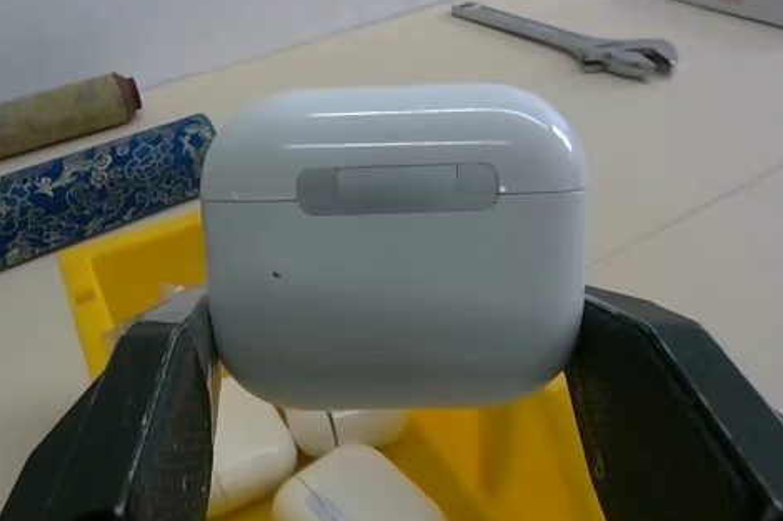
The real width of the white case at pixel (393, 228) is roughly 4.9 cm.
